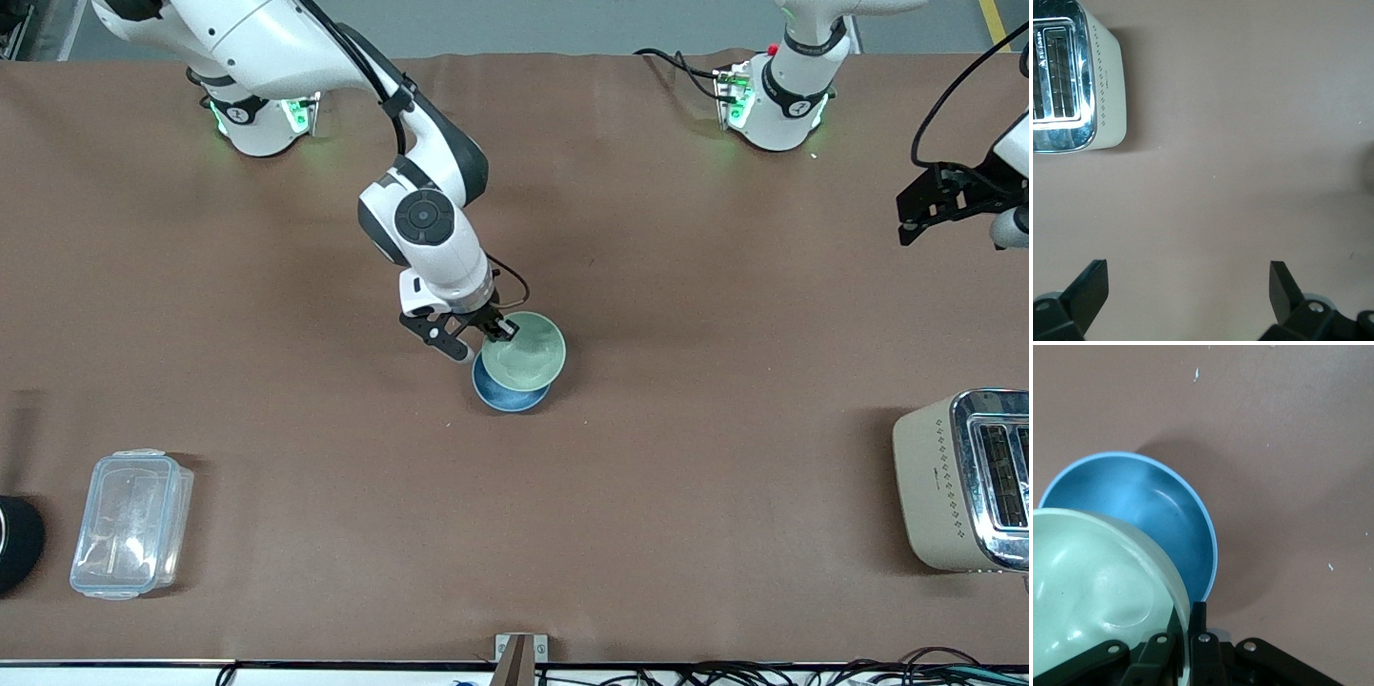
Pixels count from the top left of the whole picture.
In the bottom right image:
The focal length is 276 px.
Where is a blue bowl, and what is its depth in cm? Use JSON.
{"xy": [1138, 516], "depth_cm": 23.0}
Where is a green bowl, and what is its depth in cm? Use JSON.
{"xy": [1071, 593], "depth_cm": 19.2}
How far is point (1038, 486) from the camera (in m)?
0.25
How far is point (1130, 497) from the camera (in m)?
0.23
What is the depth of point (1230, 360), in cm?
20.4
